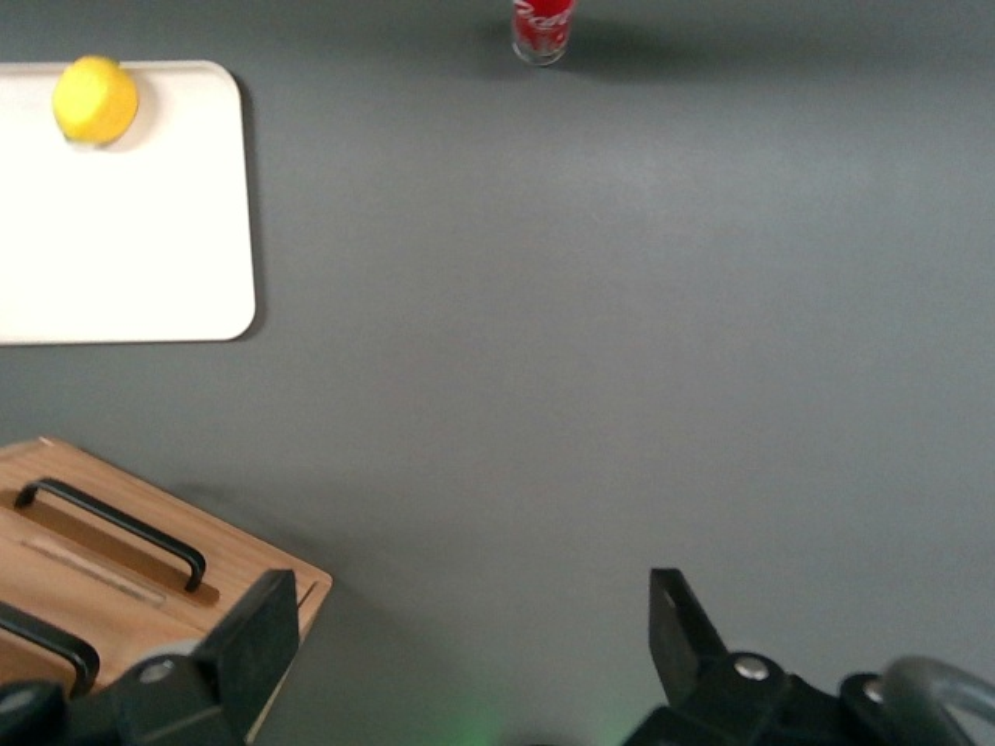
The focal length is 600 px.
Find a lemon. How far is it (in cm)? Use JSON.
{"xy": [95, 100], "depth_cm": 53.8}
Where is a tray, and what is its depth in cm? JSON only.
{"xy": [126, 241], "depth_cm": 59.6}
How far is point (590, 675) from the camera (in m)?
0.654
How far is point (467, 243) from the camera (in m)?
0.594
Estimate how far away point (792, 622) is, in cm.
64.4
